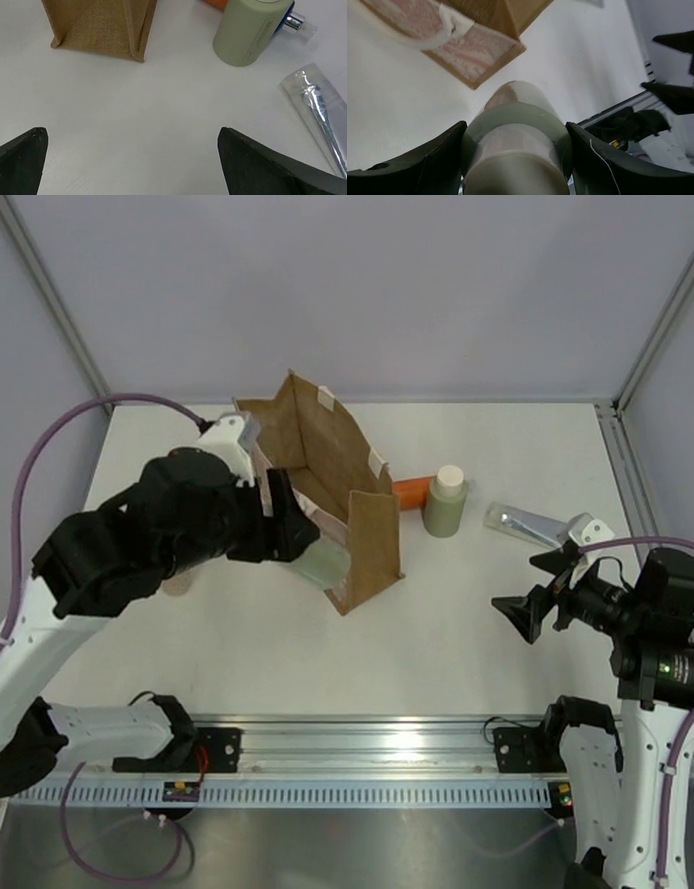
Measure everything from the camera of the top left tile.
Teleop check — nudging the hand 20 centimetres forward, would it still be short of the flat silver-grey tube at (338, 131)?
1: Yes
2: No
2
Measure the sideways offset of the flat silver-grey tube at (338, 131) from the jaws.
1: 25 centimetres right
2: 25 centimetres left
1
